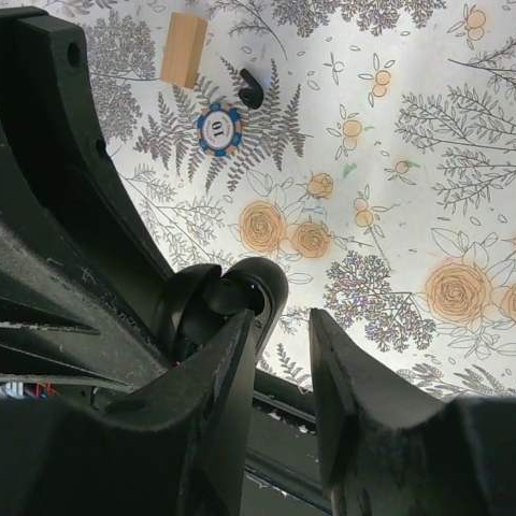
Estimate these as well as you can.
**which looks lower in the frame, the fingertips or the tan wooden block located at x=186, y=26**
the fingertips

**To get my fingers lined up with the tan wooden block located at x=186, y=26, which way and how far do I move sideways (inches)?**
2.8 in left

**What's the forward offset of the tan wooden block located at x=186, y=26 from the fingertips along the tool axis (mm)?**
270 mm

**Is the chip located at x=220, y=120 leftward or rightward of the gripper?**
left

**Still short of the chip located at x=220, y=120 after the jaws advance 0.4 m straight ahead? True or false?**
false

